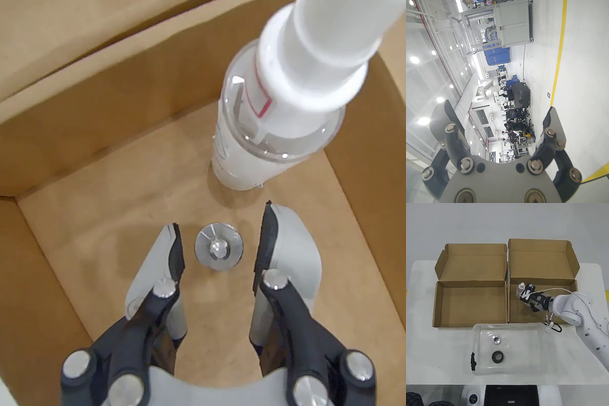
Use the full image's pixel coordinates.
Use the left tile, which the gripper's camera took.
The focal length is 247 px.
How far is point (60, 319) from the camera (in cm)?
14.7
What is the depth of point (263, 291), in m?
0.09
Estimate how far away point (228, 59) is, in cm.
13.3
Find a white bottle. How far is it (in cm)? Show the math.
Position in the image: (280, 112)
Opposite edges: (262, 31), (358, 92)
Size in the image = √((358 − 262)² + (92 − 31)²) = 114 px
Physical size ≈ 2.7 cm
Distance from the camera = focal length × physical size / size in the image = 247 × 2.7 / 114 = 5.9 cm
